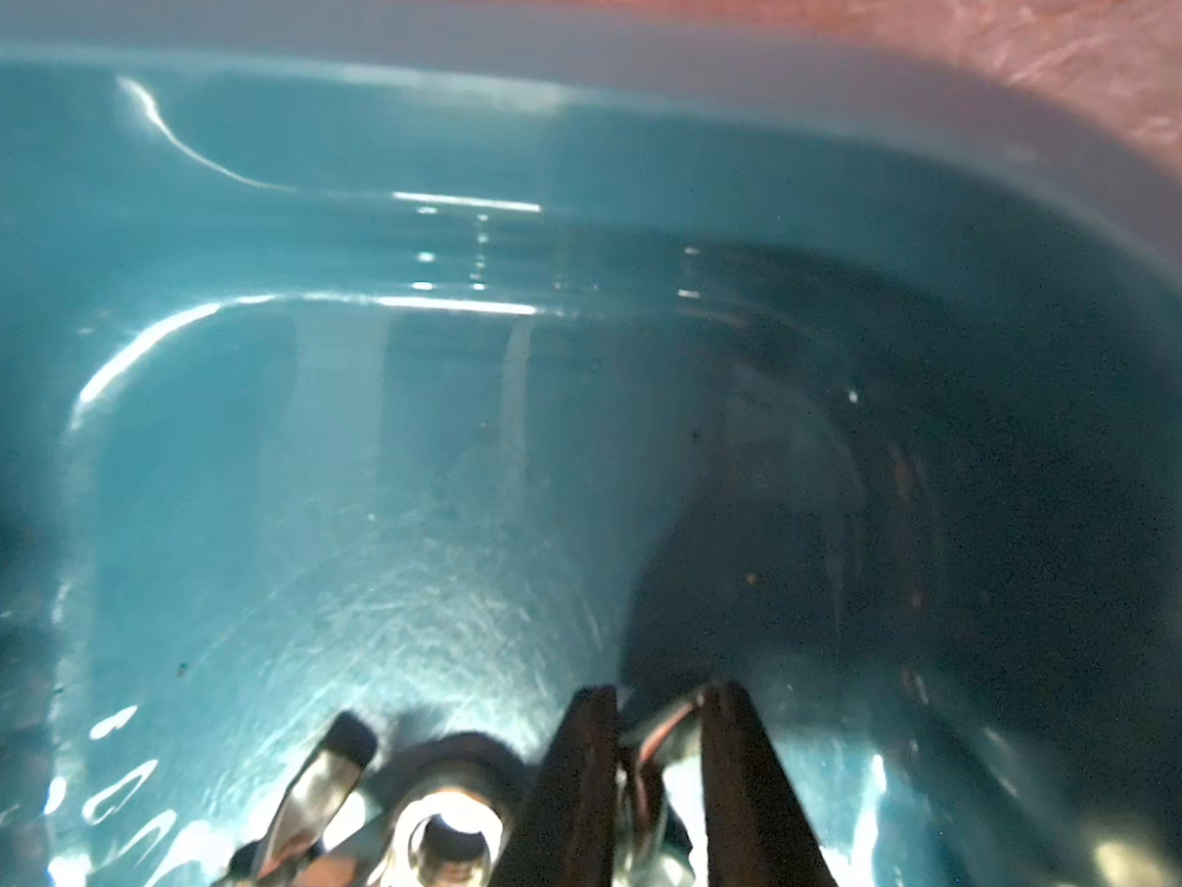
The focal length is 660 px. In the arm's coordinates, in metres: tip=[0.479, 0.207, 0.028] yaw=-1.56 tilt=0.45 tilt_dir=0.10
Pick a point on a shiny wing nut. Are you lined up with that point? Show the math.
Shiny wing nut: at (650, 854)
Where the gripper would land: (655, 702)
Error right in the image ≈ 0.000 m
Error up in the image ≈ -0.021 m
Image right, in the arm's axes = (cos(yaw), sin(yaw)) = (cos(-1.56), sin(-1.56)) = (0.011, -1.000)
Image up, in the arm's axes = (-sin(yaw), cos(yaw)) = (1.000, 0.011)
Move = error right * image right + error up * image up = 0.000 * (0.011, -1.000) + (-0.021) * (1.000, 0.011) = (-0.021, 0.000) m
New position = tip + move = (0.479, 0.207) + (-0.021, 0.000) = (0.458, 0.207) m
Distance to move = sqrt((-0.021)^2 + 0.000^2) = 0.021 m
Lined up (within 0.02 m)? 0.021 >= 0.02, so no
